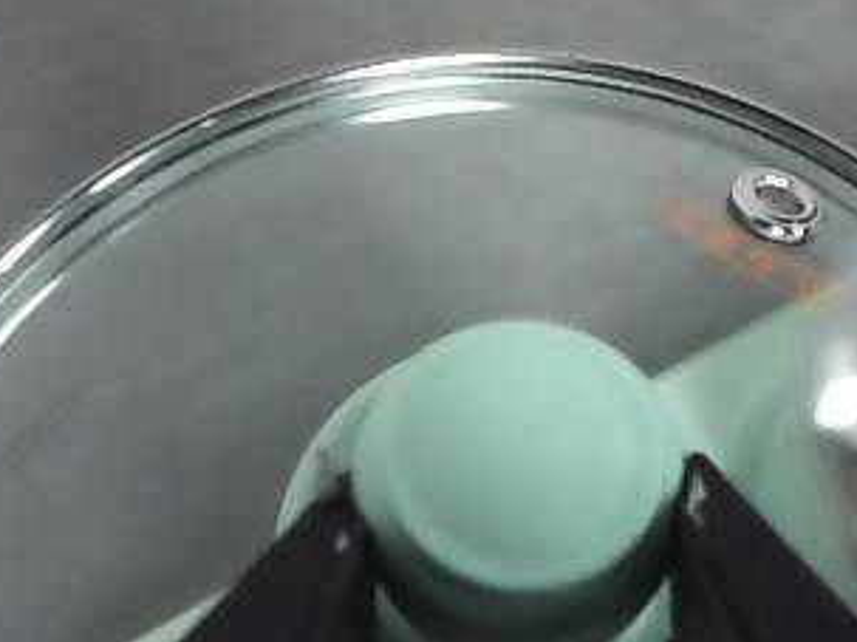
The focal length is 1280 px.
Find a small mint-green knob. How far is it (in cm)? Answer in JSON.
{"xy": [516, 468], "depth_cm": 11.2}
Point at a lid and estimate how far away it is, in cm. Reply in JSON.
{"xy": [465, 284], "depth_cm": 18.5}
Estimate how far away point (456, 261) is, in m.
0.185
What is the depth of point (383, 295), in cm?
18.3
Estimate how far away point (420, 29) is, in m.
0.516
